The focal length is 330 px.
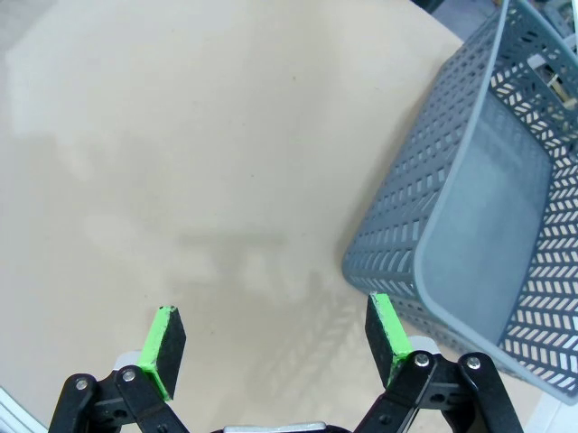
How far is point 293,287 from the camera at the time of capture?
0.25 metres

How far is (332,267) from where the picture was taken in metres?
0.26

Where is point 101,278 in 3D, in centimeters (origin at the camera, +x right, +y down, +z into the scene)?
(-14.4, 4.2, 22.4)

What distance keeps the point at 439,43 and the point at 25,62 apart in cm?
45.5

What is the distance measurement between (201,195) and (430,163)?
165 mm

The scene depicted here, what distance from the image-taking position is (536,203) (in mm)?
314

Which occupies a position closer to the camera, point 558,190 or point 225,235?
point 225,235

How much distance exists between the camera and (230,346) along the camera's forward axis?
23.7cm

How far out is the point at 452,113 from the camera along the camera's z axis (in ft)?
0.64

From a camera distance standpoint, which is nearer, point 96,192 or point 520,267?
point 96,192

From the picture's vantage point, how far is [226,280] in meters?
0.24

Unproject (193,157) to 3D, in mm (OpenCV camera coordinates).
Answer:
(-74, -53, 248)

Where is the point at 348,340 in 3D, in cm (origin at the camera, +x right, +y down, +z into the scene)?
(4.9, 9.5, 25.5)

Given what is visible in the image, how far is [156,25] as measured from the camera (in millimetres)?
255

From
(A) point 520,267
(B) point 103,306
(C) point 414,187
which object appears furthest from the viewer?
(A) point 520,267

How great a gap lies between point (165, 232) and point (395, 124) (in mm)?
222

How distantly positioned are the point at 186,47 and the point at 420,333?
332 mm

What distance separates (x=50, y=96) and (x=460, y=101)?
1.109 ft

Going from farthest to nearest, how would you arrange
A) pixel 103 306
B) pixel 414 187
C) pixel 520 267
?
pixel 520 267 > pixel 103 306 > pixel 414 187

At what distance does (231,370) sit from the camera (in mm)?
235

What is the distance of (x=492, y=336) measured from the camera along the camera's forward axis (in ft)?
0.92

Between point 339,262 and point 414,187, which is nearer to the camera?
point 414,187

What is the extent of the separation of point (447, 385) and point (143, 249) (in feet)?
0.72
